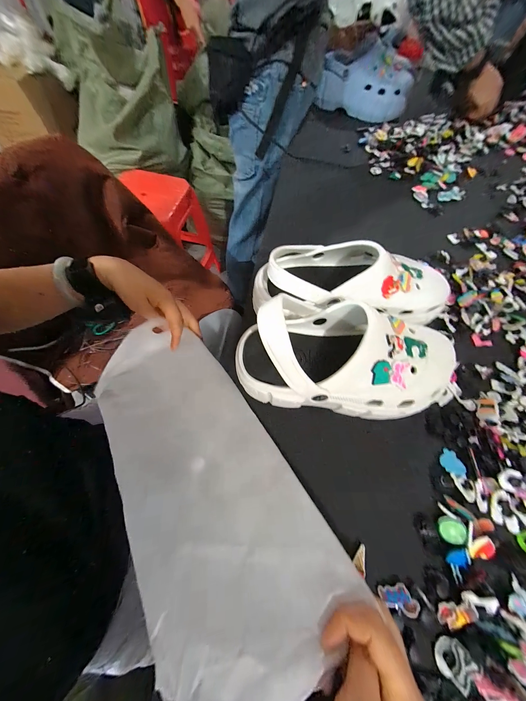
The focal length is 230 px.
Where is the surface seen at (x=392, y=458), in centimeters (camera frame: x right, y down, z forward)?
(15.7, 13.0, 27.5)

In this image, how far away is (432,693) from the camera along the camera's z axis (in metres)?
0.192

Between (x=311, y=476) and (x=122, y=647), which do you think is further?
(x=122, y=647)

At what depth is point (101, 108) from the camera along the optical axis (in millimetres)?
977

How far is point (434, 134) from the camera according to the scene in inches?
22.99

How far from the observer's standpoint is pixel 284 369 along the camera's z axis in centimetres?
20.6

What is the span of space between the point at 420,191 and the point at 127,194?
0.752 metres

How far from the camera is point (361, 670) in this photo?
0.511 feet

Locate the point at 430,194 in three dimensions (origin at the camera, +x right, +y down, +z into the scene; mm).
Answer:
(361, -336, 490)

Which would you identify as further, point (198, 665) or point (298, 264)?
point (298, 264)

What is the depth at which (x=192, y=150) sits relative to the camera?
107.3cm

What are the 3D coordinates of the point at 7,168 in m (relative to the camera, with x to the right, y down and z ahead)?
(-0.577, -0.411, 0.515)

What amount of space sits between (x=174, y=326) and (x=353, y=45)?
2.922 ft

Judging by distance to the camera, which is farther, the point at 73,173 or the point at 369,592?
the point at 73,173

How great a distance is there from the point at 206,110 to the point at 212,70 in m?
0.728

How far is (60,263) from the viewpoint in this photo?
12.34 inches

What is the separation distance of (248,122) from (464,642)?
3.122 ft

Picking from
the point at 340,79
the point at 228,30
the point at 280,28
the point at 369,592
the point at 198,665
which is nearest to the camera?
the point at 198,665

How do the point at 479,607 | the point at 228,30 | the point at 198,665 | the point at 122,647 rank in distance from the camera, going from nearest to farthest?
the point at 198,665
the point at 479,607
the point at 122,647
the point at 228,30

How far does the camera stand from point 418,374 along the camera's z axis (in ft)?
0.794

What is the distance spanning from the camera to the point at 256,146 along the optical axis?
60.2cm

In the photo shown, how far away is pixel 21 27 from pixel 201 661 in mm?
2448

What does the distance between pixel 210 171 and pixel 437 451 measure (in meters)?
1.338
